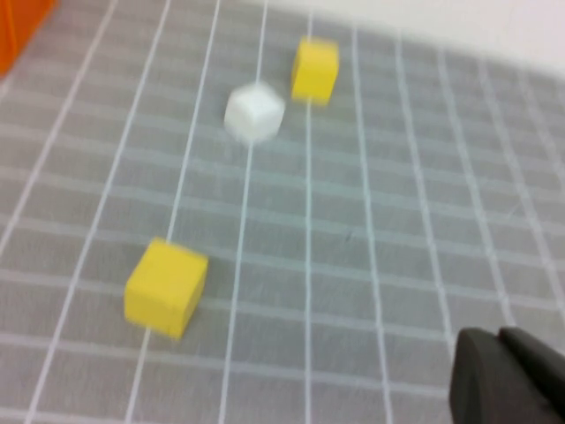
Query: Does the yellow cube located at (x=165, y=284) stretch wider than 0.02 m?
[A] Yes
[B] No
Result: A
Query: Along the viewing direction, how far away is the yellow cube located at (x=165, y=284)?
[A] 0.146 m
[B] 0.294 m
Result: B
